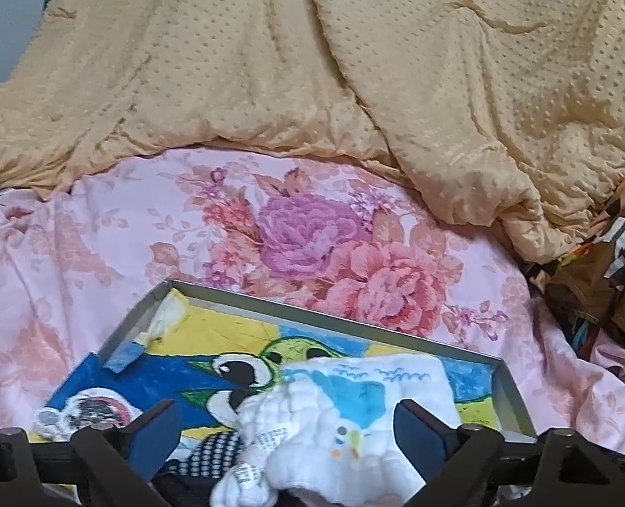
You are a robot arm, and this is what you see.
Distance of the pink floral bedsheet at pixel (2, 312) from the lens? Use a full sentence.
The pink floral bedsheet at pixel (2, 312) appears at a camera distance of 271 millimeters.
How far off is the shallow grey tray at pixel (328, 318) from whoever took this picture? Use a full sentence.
The shallow grey tray at pixel (328, 318) appears at a camera distance of 400 millimeters.
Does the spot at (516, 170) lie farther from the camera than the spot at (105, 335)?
yes
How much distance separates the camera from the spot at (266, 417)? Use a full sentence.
From the lens, the spot at (266, 417) is about 193 millimeters away.
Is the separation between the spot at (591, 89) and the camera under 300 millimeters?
no
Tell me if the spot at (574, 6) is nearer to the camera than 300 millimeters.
no
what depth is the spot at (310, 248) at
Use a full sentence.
From the lens, the spot at (310, 248) is about 473 millimeters away.
